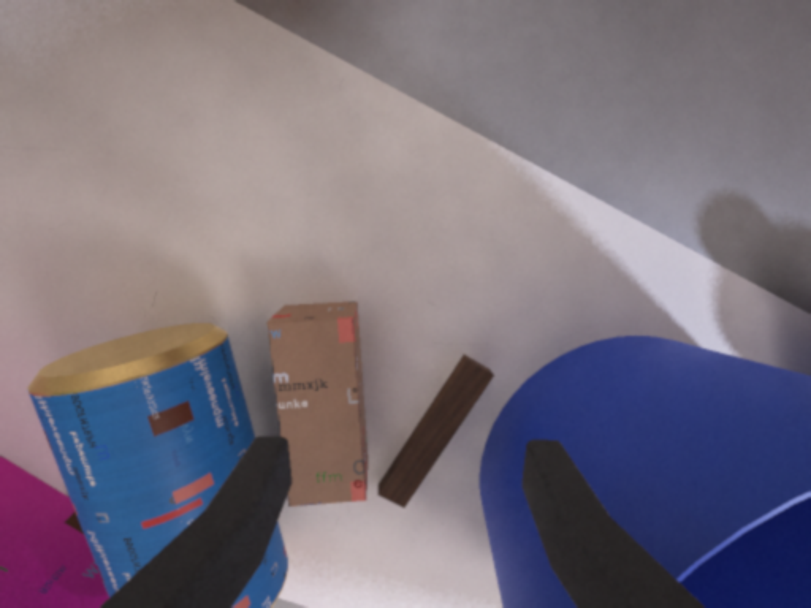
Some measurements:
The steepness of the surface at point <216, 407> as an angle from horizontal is 67 deg.
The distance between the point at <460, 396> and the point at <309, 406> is 7.3 cm.
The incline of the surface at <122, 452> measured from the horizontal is 12 deg.
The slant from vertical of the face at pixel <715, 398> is 6 deg.
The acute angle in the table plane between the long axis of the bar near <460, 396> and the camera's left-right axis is 59 deg.
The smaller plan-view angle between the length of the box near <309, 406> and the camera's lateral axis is 88 deg.
